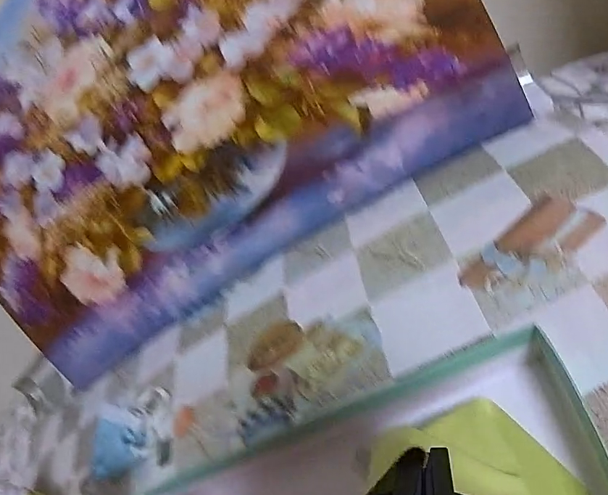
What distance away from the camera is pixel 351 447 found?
23.6 cm

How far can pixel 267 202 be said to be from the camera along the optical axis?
0.394m

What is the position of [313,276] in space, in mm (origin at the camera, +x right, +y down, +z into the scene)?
(8, 24, 359)

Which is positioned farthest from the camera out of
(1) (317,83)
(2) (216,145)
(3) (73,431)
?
(3) (73,431)

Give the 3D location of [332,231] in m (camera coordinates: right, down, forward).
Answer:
(0.024, -0.014, 0.385)

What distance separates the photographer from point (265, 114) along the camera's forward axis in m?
0.363

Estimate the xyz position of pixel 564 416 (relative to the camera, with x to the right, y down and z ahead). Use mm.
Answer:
(123, 79, 175)

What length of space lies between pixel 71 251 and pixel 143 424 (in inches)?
7.51

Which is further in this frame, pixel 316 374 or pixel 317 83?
pixel 317 83

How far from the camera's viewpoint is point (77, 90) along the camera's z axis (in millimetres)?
361

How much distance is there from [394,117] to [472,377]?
0.741ft

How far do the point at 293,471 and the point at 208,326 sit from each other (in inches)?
7.47

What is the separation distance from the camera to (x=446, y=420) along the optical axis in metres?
0.206

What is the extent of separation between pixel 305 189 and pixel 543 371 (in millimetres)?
250

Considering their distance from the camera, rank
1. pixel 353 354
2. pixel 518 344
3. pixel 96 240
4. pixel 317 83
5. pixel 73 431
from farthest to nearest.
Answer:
pixel 73 431 → pixel 96 240 → pixel 317 83 → pixel 353 354 → pixel 518 344

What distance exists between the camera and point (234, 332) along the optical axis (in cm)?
37.6

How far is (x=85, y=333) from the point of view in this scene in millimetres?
466

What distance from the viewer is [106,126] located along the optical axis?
37.4cm

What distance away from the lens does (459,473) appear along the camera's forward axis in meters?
0.174

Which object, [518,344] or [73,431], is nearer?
[518,344]

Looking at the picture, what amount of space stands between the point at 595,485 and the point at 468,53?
0.323 metres

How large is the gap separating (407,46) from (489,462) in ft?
1.006

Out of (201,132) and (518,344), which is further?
(201,132)
